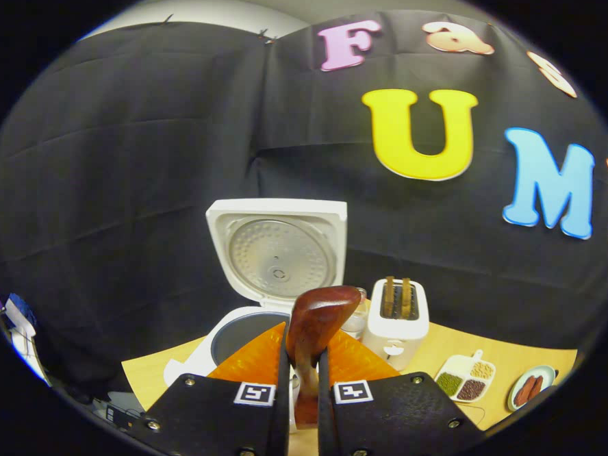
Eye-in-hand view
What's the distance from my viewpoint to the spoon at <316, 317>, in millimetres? It's 84mm away.
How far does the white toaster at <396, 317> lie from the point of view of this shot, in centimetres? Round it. The depth is 37cm.
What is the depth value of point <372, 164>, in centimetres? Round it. Its depth is about 61cm.
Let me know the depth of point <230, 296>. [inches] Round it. It's 44in away.
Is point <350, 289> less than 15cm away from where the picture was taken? yes
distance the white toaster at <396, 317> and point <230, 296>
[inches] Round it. Looks like 39in.
